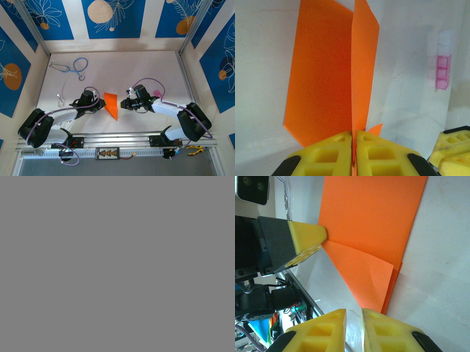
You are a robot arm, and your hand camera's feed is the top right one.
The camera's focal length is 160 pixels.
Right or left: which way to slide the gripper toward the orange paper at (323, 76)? left
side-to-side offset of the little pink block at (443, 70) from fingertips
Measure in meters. right by 0.220 m
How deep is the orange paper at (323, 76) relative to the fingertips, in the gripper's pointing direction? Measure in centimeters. approx. 4.6 cm
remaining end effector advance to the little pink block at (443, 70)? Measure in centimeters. approx. 28.5 cm
